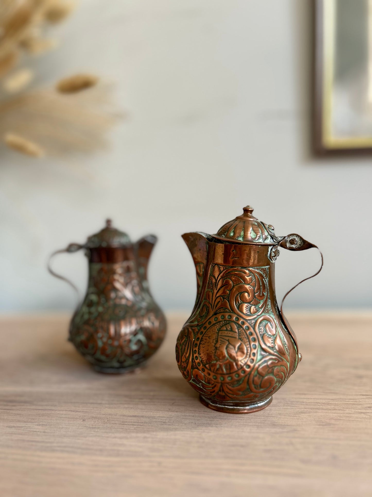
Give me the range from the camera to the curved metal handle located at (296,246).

31.0cm.

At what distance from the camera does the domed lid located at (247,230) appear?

30.5cm.

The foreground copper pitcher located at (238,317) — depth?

30.7cm.

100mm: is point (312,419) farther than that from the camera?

Yep.

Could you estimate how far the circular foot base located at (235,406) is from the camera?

32.1cm.

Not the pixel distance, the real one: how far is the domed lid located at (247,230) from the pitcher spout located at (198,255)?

4.2cm.

